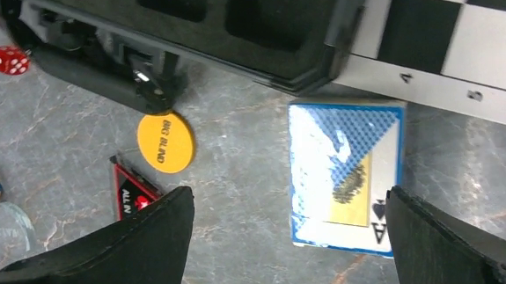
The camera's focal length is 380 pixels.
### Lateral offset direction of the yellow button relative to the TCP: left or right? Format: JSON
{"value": "left"}

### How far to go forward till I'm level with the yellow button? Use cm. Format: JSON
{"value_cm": 9.7}

